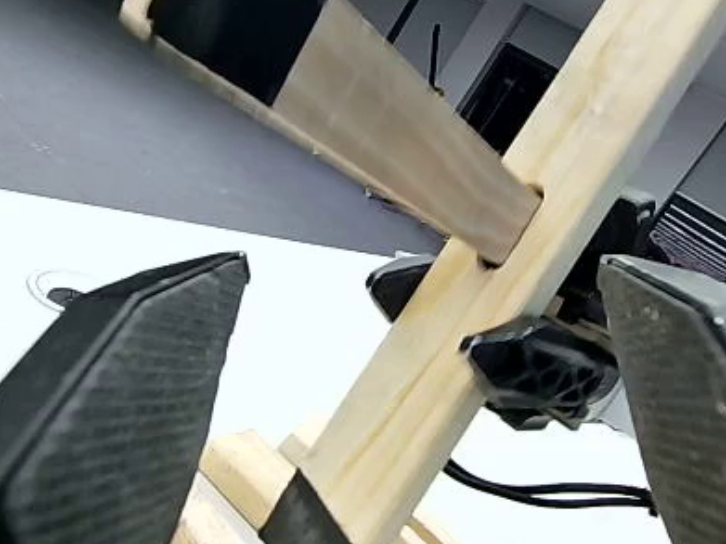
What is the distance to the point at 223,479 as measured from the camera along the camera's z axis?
0.335 m

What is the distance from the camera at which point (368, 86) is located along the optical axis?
118 millimetres

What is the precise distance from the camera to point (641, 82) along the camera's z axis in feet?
0.536

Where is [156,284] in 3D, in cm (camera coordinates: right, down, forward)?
(-2.7, 0.2, 7.9)

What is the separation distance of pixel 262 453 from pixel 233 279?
0.276 meters

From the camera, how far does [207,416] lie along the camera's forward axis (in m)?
0.090

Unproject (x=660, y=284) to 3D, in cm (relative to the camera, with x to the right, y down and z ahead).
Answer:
(4.0, 0.2, 7.2)

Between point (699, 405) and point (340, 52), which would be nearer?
point (699, 405)

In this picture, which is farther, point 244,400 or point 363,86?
point 244,400

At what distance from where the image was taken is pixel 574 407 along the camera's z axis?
200 millimetres

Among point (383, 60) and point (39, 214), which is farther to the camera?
point (39, 214)

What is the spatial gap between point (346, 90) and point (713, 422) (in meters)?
0.089

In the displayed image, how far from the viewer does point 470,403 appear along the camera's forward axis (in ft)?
0.560

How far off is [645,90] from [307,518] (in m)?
0.175

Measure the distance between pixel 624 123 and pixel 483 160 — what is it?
52 millimetres

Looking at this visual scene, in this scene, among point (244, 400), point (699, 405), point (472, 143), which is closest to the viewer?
point (699, 405)

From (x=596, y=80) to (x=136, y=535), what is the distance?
6.75 inches

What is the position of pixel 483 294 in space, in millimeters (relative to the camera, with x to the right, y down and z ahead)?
(38, 7, 175)

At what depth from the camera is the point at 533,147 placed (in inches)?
7.11

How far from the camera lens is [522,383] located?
17.4 cm

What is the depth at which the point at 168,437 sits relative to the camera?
7.9 cm

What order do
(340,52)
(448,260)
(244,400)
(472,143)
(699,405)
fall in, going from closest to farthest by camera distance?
(699,405) → (340,52) → (472,143) → (448,260) → (244,400)

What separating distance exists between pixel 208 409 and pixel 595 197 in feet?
0.420
